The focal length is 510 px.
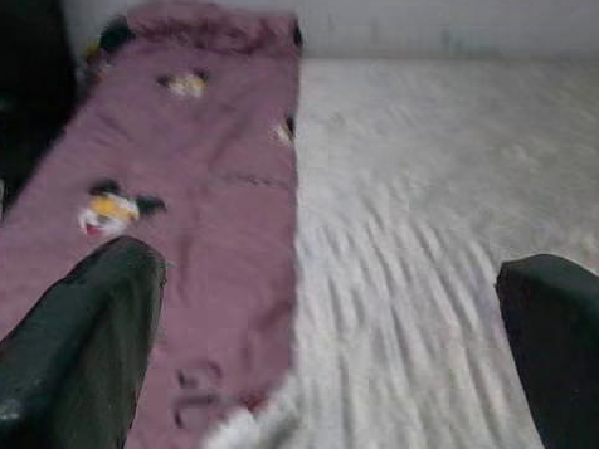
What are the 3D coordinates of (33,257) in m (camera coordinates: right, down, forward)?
(-0.351, 0.043, 0.664)

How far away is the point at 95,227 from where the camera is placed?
725 millimetres

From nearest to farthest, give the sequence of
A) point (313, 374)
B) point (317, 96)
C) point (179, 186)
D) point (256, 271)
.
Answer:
point (313, 374)
point (256, 271)
point (179, 186)
point (317, 96)

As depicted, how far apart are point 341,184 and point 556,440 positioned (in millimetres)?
785

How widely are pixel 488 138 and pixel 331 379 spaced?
2.193 ft

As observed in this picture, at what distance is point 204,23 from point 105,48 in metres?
0.26

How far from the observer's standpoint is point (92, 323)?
0.07m

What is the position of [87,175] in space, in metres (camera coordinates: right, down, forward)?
(-0.348, -0.080, 0.834)

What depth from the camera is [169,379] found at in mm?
502

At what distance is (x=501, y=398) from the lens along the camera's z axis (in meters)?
0.53

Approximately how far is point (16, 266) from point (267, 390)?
0.39m

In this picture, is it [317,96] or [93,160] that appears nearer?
[93,160]

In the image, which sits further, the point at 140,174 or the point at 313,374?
the point at 140,174

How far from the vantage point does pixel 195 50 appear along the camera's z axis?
49.93 inches

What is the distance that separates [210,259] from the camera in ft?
2.15

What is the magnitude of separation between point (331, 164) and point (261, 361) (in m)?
0.48

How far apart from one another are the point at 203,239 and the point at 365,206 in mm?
265

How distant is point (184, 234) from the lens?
70.4 centimetres

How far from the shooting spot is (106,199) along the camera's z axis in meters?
0.78

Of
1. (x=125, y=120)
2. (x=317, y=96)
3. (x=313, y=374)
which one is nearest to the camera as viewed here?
(x=313, y=374)

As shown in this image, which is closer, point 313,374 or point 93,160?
point 313,374

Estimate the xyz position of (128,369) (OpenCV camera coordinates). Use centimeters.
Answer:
(-2.8, 2.4, 8.2)

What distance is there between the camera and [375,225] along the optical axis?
30.23 inches
